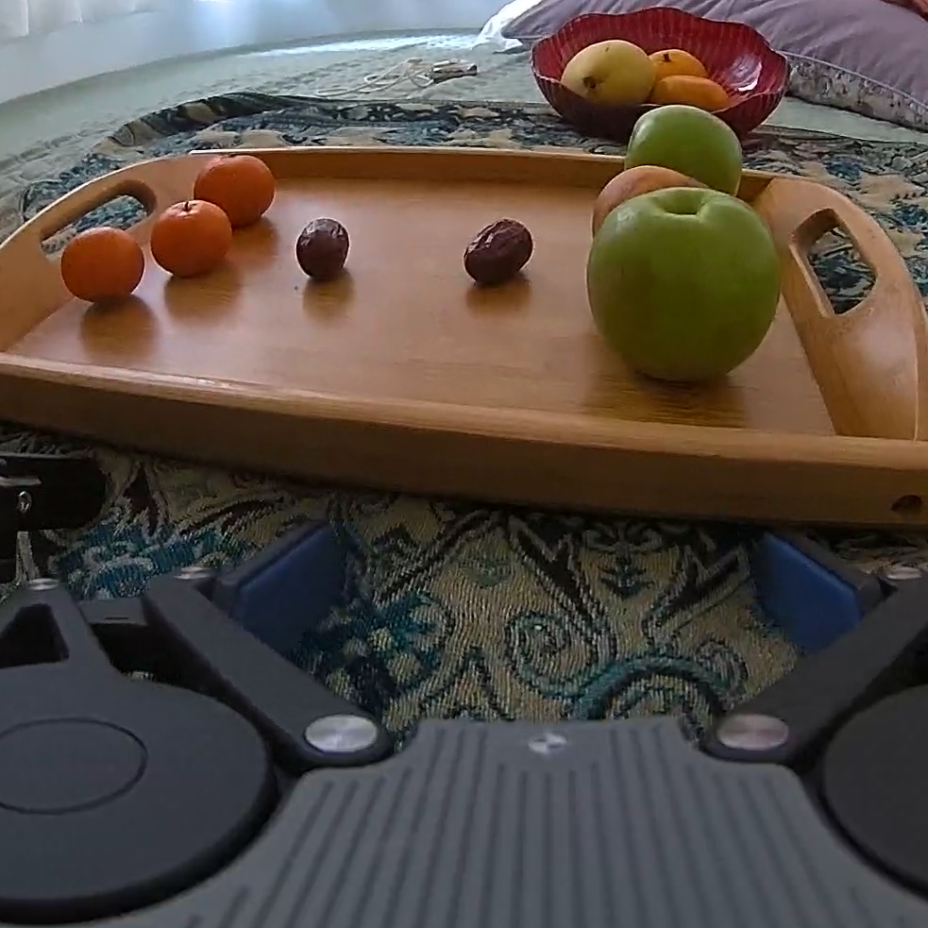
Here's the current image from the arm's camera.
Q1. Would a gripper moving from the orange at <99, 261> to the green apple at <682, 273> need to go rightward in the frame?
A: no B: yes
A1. B: yes

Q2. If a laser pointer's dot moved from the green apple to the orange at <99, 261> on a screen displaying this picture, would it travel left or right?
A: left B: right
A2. A: left

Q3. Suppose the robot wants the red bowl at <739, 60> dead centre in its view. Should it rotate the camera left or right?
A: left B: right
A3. B: right

